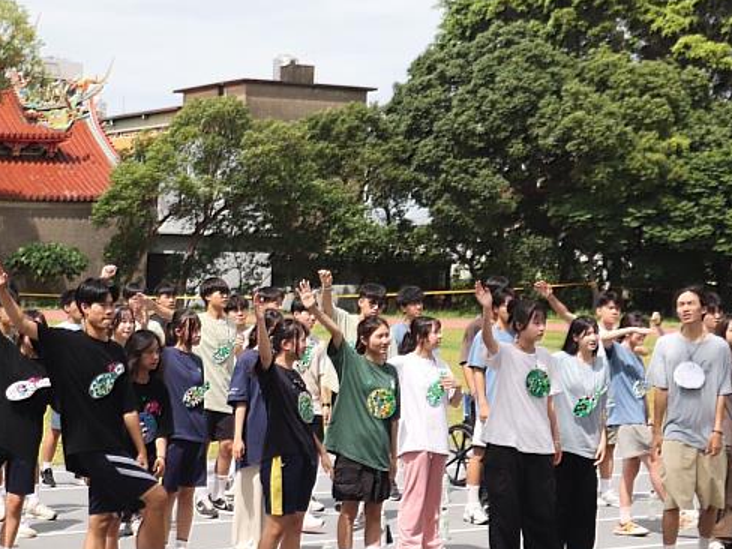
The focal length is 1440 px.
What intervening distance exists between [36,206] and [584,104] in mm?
17129

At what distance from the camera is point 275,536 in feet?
29.7

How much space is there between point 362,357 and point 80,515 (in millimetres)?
4329

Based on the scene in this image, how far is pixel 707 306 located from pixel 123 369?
5.09m

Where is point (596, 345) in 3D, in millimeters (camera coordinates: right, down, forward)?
(1920, 595, 12171)

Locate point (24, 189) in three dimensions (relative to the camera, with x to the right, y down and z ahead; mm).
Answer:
(-10747, -2672, 44885)

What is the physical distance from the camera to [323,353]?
12619mm

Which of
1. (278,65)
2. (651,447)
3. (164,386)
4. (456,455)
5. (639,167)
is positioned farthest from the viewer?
(278,65)

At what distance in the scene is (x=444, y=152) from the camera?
43661 millimetres

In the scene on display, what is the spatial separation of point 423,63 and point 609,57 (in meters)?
5.77

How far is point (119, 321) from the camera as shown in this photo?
1063 cm

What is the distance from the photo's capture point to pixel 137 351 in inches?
375

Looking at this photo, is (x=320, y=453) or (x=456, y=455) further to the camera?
(x=456, y=455)

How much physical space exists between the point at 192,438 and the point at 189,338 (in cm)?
105

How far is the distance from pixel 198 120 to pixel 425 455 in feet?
108

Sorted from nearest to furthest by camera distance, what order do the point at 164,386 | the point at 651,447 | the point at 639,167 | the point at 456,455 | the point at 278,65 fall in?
the point at 164,386, the point at 651,447, the point at 456,455, the point at 639,167, the point at 278,65

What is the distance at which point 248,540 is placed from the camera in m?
10.7

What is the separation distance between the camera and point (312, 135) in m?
45.6

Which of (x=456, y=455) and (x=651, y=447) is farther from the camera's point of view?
(x=456, y=455)

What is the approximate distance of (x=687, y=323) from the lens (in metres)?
10.4

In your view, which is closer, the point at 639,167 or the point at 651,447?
the point at 651,447

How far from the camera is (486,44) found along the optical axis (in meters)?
44.8

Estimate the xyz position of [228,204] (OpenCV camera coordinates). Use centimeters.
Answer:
(-413, -210, 4326)
